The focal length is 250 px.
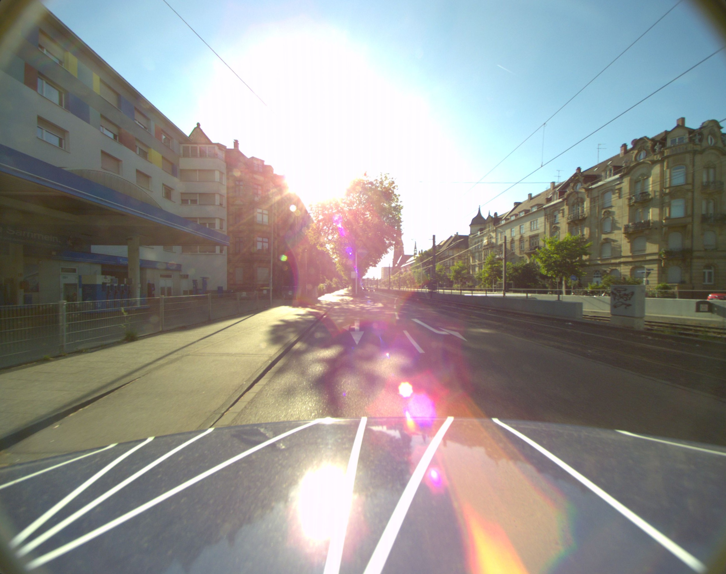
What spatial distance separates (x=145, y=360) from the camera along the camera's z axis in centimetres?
540

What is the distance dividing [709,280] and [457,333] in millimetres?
41026

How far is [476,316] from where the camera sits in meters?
12.8

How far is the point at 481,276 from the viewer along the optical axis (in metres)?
58.4

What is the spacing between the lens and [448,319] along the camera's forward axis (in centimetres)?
1168

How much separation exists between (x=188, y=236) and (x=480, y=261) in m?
71.0

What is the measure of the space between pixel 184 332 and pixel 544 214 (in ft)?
189

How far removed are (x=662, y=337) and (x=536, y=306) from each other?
457 centimetres

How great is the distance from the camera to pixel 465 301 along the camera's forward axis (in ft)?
64.8

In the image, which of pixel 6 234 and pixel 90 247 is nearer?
pixel 6 234

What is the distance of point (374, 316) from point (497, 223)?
6169 centimetres

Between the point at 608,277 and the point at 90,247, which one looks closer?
the point at 90,247

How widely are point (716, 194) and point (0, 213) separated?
58318 millimetres

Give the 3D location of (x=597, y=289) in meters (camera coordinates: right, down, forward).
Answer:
(28.75, -0.01, 31.41)

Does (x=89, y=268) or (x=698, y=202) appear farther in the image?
(x=698, y=202)

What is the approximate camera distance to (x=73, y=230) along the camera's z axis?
12.8m

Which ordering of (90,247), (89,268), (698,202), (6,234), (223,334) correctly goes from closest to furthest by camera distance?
(223,334)
(6,234)
(90,247)
(89,268)
(698,202)

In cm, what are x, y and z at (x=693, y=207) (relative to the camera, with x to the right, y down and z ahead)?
(3605, -900, 2789)

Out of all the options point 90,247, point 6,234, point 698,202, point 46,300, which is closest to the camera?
point 6,234

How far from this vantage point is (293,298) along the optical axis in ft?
92.0

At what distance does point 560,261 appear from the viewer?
30759 millimetres

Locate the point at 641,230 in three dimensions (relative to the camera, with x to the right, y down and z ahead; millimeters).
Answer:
(34133, -7345, 31427)

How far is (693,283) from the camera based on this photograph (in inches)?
1107
